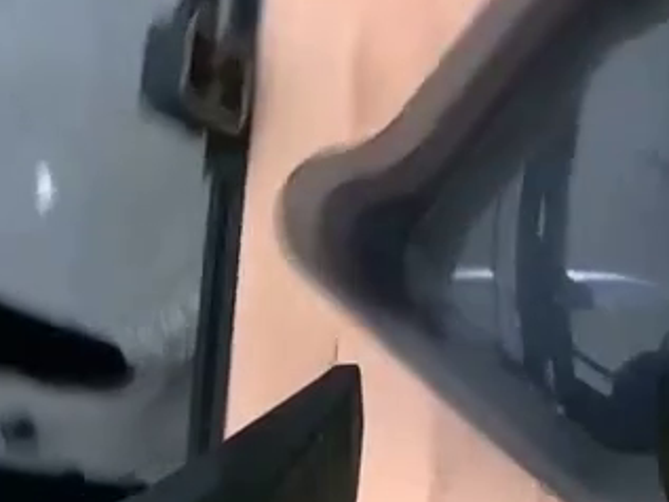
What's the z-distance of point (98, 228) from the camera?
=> Around 40.0 centimetres.
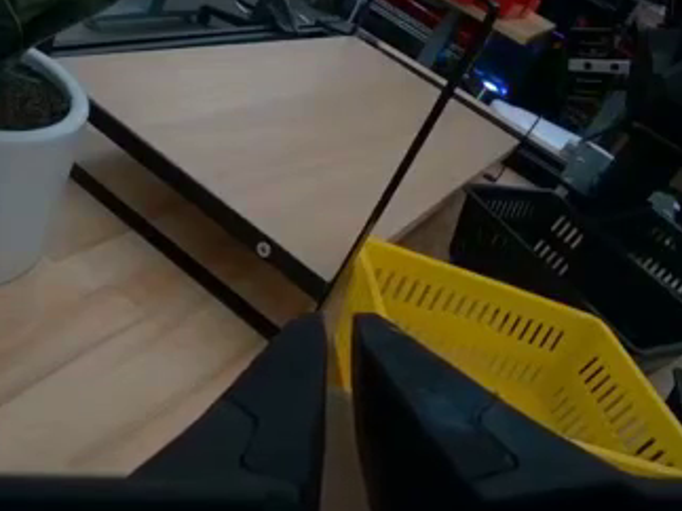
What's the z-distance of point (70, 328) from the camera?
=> Around 27.0 centimetres.
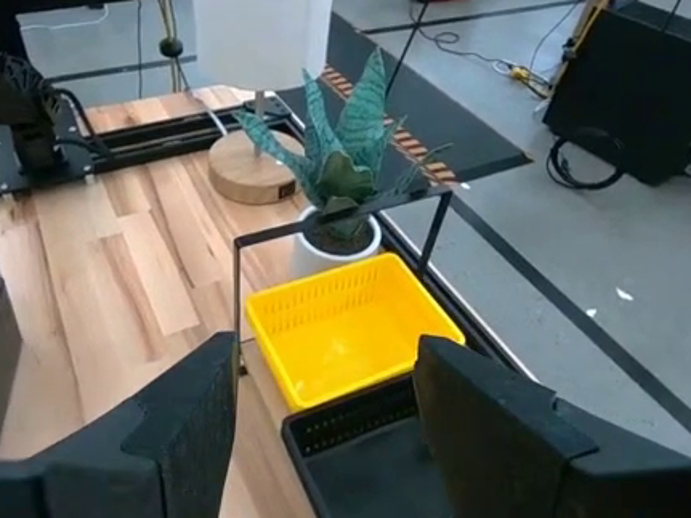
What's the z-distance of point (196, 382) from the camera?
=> Around 7.7 centimetres.
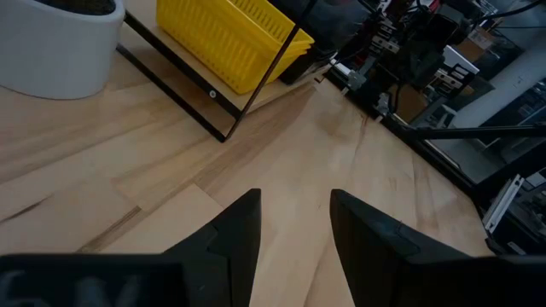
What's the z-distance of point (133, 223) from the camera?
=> Around 18.7 centimetres.
